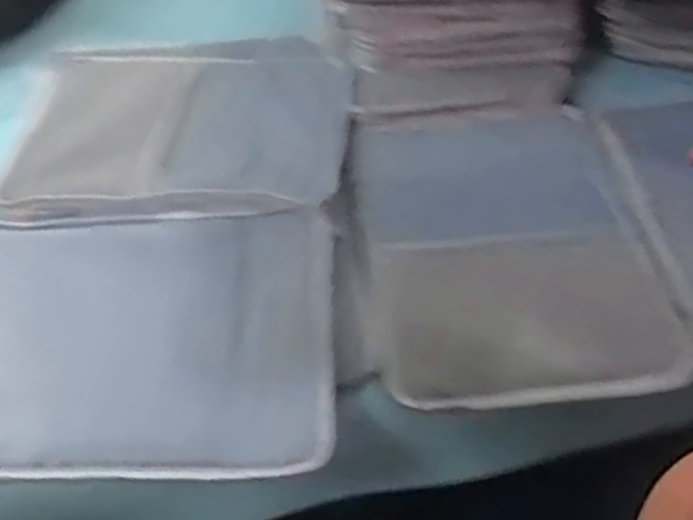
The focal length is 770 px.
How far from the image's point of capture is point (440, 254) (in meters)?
0.630

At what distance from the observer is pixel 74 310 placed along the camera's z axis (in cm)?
58.9

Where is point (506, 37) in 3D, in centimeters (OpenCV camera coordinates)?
(15.7, -21.9, 76.0)

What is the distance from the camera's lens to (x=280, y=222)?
61.6cm

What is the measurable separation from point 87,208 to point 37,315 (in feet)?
0.346

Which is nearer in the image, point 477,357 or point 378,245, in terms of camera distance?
point 477,357

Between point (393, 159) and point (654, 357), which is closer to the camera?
point (654, 357)

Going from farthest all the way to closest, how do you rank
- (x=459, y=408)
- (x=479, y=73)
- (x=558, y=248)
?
(x=479, y=73) → (x=558, y=248) → (x=459, y=408)

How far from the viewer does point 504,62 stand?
76.8 cm

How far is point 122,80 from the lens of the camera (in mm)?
755

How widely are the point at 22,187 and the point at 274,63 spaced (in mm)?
274

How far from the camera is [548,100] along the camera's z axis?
753 millimetres

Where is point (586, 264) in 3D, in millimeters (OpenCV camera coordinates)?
(194, 4, 627)

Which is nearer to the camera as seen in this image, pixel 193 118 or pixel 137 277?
pixel 137 277

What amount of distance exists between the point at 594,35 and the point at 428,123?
20.4 cm

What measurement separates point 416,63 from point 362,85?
0.060 m

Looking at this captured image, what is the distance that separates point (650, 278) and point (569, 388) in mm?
128

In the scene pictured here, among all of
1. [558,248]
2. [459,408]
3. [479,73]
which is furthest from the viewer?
[479,73]

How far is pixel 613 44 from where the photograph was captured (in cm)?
79.5

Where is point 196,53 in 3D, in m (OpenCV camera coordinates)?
(-0.159, -0.218, 0.807)

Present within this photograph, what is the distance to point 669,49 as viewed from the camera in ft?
2.568

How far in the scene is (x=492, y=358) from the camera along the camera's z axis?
573 millimetres

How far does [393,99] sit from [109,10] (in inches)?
16.23
